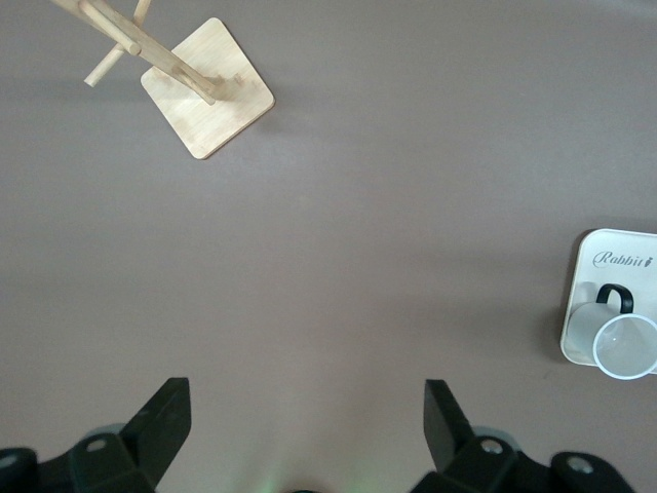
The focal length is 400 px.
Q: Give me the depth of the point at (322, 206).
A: It's roughly 64.6 cm from the lens.
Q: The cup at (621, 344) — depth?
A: It's about 63.5 cm away.
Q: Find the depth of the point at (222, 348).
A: 69.0 cm, roughly.
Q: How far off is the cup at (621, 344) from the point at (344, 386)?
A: Around 45.5 cm.
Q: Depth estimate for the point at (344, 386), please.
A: The point at (344, 386) sits about 68.3 cm away.
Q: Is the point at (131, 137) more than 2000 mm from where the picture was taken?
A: No.
